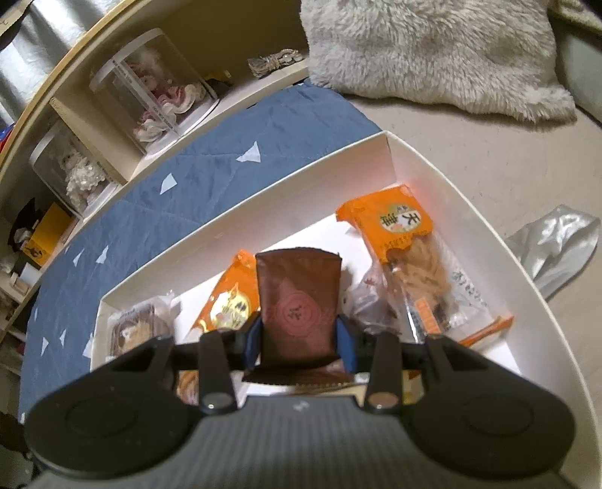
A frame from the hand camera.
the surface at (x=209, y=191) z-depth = 313 mm
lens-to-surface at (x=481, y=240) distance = 123 mm
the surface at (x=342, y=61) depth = 272 mm
